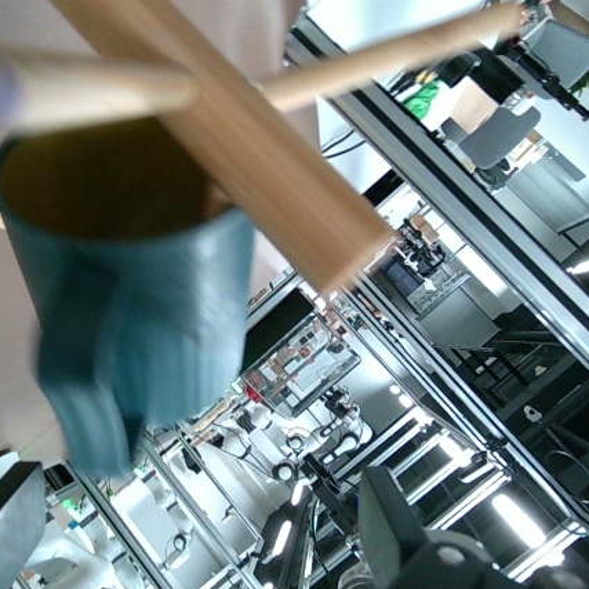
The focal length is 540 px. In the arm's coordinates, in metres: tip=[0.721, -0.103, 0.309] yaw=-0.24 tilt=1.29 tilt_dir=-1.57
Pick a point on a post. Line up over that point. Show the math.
Post: pixel (204, 106)
Going straight down, the gripper lands at: (121, 395)
Offset right in the image ≈ 0.065 m
Offset up in the image ≈ 0.062 m
Image right, in the arm's axes = (cos(yaw), sin(yaw)) = (cos(-0.24), sin(-0.24)) = (0.971, -0.238)
Image up, in the arm's axes = (-sin(yaw), cos(yaw)) = (0.238, 0.971)
Move = offset right · image right + offset up · image up = 0.065 · (0.971, -0.238) + 0.062 · (0.238, 0.971) = (0.078, 0.045) m
Goal = tip + move = (0.721, -0.103) + (0.078, 0.045) = (0.799, -0.058) m
Distance to move = √(0.078² + 0.045²) = 0.090 m
Already lined up (within 0.02 m)? 0.090 ≥ 0.02, so no
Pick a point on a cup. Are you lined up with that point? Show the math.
Cup: pixel (137, 301)
Going straight down, the gripper lands at: (121, 395)
Offset right in the image ≈ 0.023 m
Offset up in the image ≈ 0.033 m
Image right, in the arm's axes = (cos(yaw), sin(yaw)) = (cos(-0.24), sin(-0.24)) = (0.971, -0.238)
Image up, in the arm's axes = (-sin(yaw), cos(yaw)) = (0.238, 0.971)
Move = offset right · image right + offset up · image up = 0.023 · (0.971, -0.238) + 0.033 · (0.238, 0.971) = (0.030, 0.027) m
Goal = tip + move = (0.721, -0.103) + (0.030, 0.027) = (0.751, -0.076) m
Distance to move = √(0.030² + 0.027²) = 0.040 m
Lined up (within 0.02 m)? 0.040 ≥ 0.02, so no
